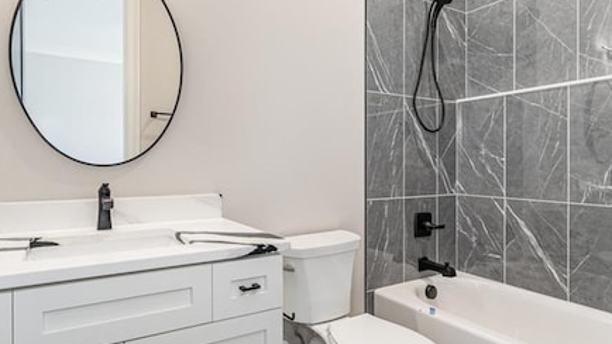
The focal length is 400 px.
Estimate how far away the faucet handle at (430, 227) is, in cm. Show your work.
Edges: (413, 225), (445, 225)
Actual size ≈ 18.5 cm
Size in the image = 445 - 413 = 32 px
Depth = focal length × actual size / size in the image = 400 × 18.5 / 32 = 231.2 cm
